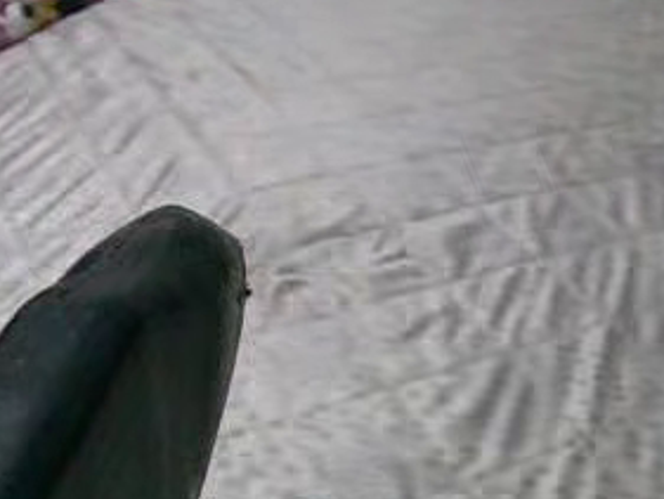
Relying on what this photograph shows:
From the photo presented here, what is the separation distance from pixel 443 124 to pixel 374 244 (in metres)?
0.234

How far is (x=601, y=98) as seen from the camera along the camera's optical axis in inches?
41.43

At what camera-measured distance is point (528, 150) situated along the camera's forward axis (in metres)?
0.954

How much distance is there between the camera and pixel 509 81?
108.3cm

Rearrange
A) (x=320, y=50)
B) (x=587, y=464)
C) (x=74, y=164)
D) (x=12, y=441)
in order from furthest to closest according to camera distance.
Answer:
(x=320, y=50) → (x=74, y=164) → (x=587, y=464) → (x=12, y=441)

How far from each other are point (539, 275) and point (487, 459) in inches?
8.32

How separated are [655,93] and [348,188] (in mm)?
414

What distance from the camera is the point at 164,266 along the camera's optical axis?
85 mm

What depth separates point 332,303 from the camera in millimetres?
758

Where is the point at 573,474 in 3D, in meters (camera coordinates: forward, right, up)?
(0.609, 0.155, -0.146)

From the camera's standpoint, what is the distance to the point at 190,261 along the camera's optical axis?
89 millimetres

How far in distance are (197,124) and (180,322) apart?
92.8 centimetres

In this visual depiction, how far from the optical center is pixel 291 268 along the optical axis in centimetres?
79.6

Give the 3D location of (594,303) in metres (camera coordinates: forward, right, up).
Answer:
(0.753, 0.210, -0.044)

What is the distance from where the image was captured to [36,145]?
3.149ft

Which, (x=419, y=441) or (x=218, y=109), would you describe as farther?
(x=218, y=109)

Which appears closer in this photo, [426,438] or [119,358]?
[119,358]

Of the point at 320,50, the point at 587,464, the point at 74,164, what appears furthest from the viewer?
the point at 320,50

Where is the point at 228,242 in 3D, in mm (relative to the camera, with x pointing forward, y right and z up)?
(100, -10, 1)

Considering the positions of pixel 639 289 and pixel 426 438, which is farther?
pixel 639 289

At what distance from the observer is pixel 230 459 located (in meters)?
0.627

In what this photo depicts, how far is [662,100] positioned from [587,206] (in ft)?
0.861

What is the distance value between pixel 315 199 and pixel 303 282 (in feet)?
0.406
